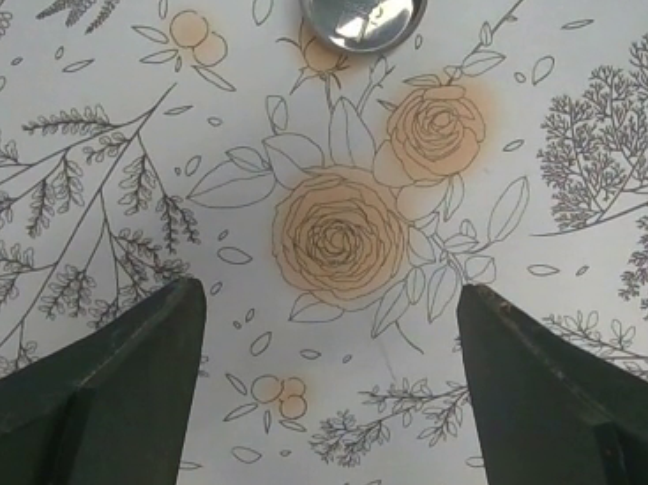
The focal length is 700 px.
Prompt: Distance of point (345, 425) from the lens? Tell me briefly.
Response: Seen from the camera, point (345, 425) lies at a depth of 21.3cm.

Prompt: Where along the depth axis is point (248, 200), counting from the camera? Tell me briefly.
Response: The range from the camera to point (248, 200) is 20.0cm.

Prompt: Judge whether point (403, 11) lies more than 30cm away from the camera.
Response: no

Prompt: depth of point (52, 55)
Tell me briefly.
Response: In camera coordinates, point (52, 55) has a depth of 19.4cm.

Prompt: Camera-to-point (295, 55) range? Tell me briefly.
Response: The distance between the lens and point (295, 55) is 19.1cm.

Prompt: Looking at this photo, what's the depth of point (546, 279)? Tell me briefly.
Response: In camera coordinates, point (546, 279) has a depth of 20.1cm.

